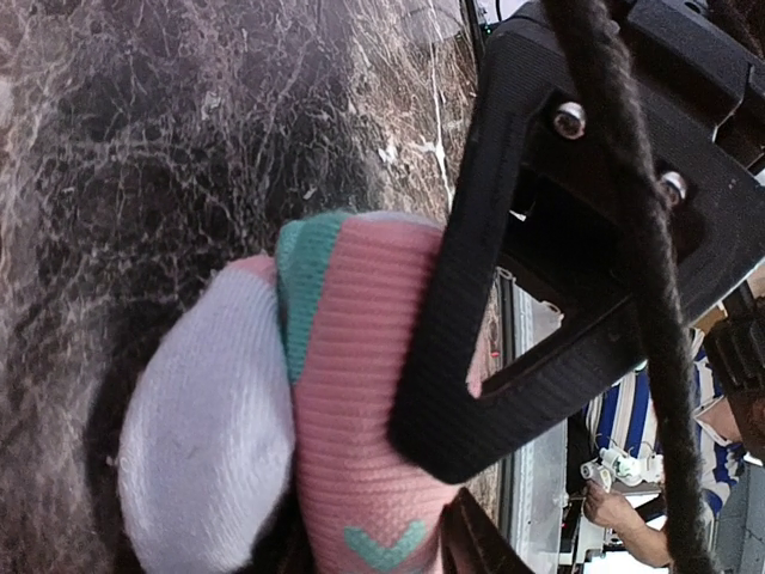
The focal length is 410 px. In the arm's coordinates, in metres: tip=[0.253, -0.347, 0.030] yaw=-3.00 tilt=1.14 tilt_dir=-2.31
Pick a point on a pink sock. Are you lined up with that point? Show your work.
Pink sock: pixel (359, 395)
Spot straight below the gripper: (320, 494)
Gap right in the picture ≈ -0.033 m (measured in the arm's xy plane; from this camera angle, the point appears right of the landing spot)
Gap up in the picture ≈ 0.031 m
Picture right, in the arm's axes = (cos(yaw), sin(yaw)) = (cos(-3.00), sin(-3.00)) = (-0.990, -0.141)
Picture up, in the arm's axes = (-sin(yaw), cos(yaw)) = (0.141, -0.990)
Move = gap right · picture right + gap up · picture up = -0.033 · (-0.990, -0.141) + 0.031 · (0.141, -0.990) = (0.037, -0.026) m
Goal = tip + move = (0.253, -0.347) + (0.037, -0.026) = (0.290, -0.373) m
Distance to move = √(0.037² + (-0.026)²) = 0.045 m
Lined up (within 0.02 m)? 0.045 ≥ 0.02, so no
